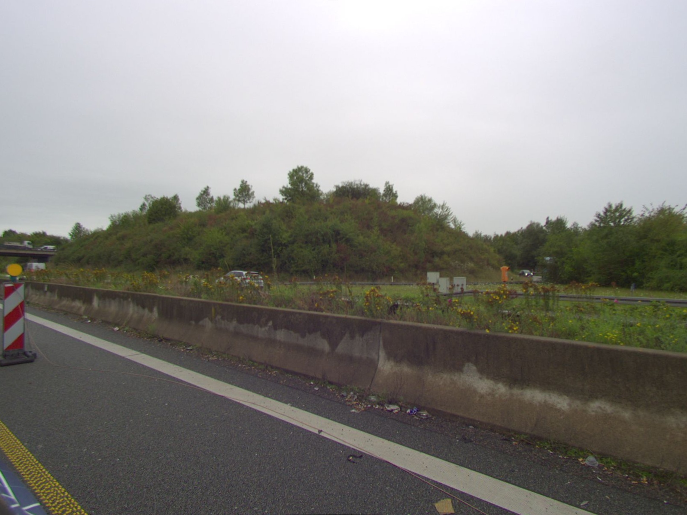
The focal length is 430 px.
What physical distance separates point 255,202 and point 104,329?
71.5 meters

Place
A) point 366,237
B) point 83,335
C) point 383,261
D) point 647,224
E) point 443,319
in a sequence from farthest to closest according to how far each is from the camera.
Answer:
1. point 366,237
2. point 383,261
3. point 647,224
4. point 83,335
5. point 443,319

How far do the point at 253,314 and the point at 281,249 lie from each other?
175ft

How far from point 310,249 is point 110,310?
4795 cm

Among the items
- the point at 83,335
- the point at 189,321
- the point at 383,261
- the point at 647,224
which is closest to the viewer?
the point at 189,321

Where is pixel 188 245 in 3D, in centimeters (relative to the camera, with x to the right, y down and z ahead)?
(-2469, -184, 6760)

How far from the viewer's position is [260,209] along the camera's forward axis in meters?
73.7

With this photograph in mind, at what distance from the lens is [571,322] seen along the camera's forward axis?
14.9 feet

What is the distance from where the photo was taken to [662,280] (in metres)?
32.4

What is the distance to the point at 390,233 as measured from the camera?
69.1 meters

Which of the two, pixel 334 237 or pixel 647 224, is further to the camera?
pixel 334 237

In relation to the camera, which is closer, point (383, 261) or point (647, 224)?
point (647, 224)

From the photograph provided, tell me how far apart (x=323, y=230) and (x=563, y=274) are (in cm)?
3030

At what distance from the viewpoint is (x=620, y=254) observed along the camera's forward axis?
37995 mm

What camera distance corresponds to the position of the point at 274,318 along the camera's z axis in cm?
614

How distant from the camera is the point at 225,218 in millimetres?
73793

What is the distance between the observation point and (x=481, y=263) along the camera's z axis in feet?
230

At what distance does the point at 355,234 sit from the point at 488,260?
82.9 ft

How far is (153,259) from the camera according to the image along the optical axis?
225 ft

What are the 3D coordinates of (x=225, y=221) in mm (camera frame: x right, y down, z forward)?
(-19803, -5952, 71466)

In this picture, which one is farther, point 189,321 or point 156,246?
point 156,246

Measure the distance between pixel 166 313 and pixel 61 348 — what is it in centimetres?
195

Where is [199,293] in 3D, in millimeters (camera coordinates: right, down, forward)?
(-3160, 763, 9304)
